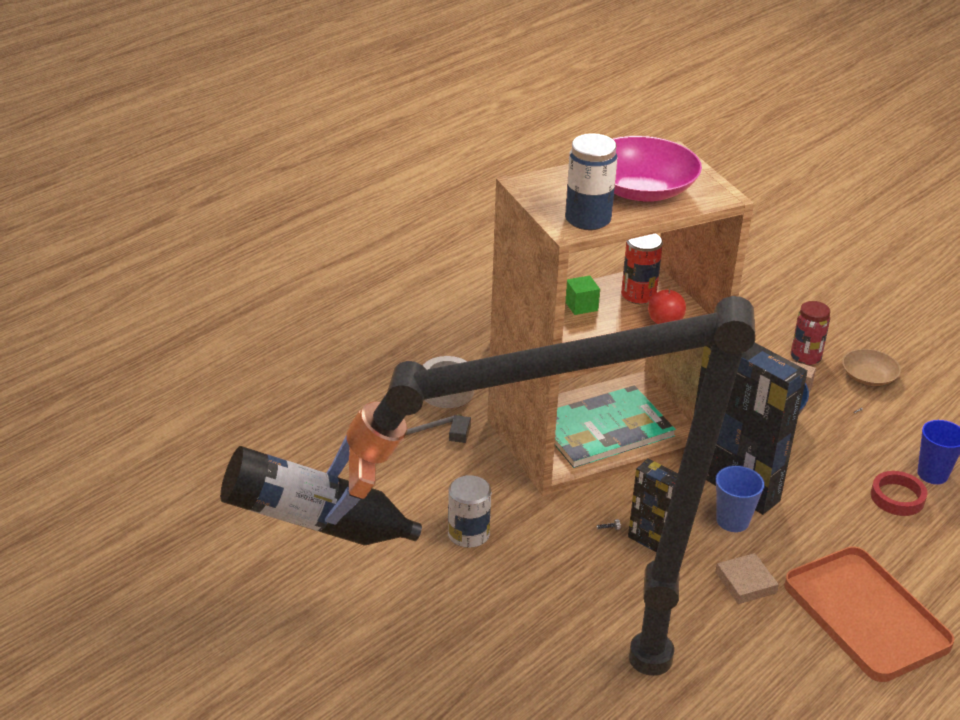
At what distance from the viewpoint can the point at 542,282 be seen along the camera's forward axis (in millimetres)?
2294

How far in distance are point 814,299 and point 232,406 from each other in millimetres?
1304

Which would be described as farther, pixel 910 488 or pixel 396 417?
pixel 910 488

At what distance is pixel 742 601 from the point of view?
2.310 metres

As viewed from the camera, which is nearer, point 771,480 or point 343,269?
point 771,480

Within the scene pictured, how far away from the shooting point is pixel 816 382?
281.6 cm

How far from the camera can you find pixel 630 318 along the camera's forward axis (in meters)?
2.498

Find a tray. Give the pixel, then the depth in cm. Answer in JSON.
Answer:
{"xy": [869, 613], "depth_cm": 229.8}

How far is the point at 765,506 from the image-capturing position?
8.136ft

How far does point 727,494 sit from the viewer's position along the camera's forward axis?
2.395m

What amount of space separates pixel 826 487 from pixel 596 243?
705mm

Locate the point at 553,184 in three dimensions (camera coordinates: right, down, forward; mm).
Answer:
(126, -302, 2362)

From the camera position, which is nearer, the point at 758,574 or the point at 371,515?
the point at 371,515

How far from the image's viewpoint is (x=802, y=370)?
234.0 centimetres

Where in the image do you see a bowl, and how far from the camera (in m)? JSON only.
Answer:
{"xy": [653, 168], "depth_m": 2.399}

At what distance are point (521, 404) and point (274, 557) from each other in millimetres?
521

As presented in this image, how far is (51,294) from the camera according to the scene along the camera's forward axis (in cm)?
300.4

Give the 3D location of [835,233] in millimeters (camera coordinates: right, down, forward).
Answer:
(853, -304, 3295)

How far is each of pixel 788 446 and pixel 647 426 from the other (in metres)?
0.303
